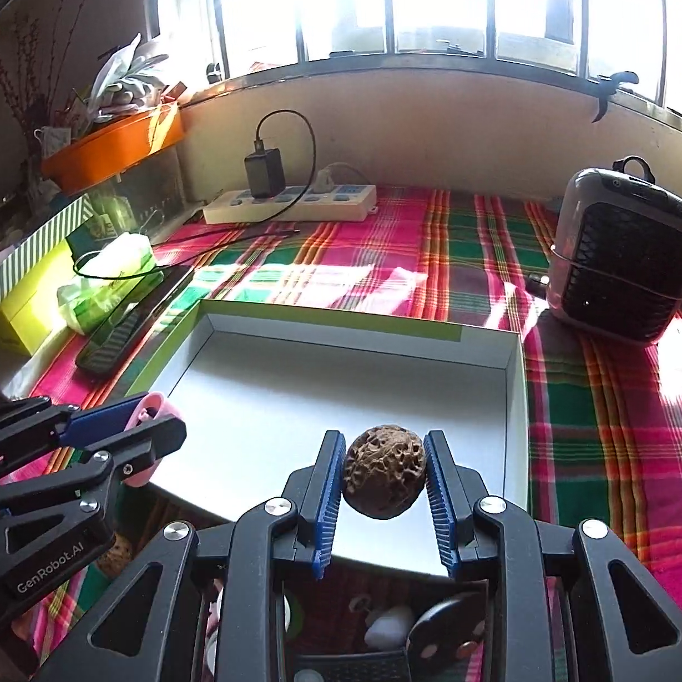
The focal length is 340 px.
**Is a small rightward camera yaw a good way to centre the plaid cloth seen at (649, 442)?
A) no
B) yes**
B

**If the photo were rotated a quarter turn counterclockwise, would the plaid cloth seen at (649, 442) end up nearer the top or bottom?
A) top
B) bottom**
A

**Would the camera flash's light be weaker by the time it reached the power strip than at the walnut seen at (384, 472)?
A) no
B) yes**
B

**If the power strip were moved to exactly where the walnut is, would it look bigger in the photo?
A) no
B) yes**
B

